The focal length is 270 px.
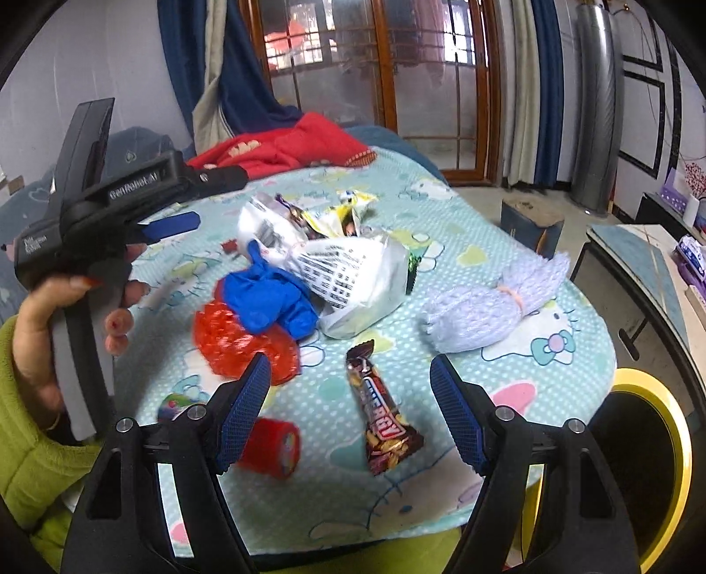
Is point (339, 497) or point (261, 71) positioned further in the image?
point (261, 71)

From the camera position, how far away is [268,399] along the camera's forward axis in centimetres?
16.5

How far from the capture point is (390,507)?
0.363ft

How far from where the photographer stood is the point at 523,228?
1020 mm

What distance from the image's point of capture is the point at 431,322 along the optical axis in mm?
174

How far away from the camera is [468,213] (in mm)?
333

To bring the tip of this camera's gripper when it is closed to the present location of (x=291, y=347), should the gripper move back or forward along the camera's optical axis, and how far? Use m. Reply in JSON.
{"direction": "forward", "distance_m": 0.043}

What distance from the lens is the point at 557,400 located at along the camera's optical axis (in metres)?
0.132

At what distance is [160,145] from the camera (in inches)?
49.17

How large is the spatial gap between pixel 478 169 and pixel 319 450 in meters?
2.290

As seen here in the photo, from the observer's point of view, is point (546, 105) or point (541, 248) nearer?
point (541, 248)

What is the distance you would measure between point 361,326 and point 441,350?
0.198 ft

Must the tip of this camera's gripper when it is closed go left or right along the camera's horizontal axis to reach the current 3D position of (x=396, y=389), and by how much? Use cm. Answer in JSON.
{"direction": "right", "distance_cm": 2.7}

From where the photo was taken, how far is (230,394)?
82 mm

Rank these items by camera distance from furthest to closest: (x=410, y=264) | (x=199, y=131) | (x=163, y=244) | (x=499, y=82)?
1. (x=499, y=82)
2. (x=199, y=131)
3. (x=163, y=244)
4. (x=410, y=264)

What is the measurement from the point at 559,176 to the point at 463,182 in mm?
921

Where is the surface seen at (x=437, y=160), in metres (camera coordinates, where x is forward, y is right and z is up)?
(1.858, 0.676, 1.007)

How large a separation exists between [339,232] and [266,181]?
33.4 centimetres

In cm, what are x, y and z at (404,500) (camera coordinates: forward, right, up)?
(11.2, 2.9, -11.5)

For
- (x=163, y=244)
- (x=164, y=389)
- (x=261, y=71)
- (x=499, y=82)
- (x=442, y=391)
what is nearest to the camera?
(x=442, y=391)

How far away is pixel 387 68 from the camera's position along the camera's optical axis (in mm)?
1317

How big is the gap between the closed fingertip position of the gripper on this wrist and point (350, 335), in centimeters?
7.1

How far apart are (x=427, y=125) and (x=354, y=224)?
1.861m

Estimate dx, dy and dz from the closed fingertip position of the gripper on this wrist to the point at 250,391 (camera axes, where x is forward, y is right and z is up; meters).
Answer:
(-0.038, -0.038, -0.002)

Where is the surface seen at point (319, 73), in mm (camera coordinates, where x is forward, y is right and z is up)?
(1358, -208, 1420)

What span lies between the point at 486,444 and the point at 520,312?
0.465ft

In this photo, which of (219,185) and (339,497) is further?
(219,185)
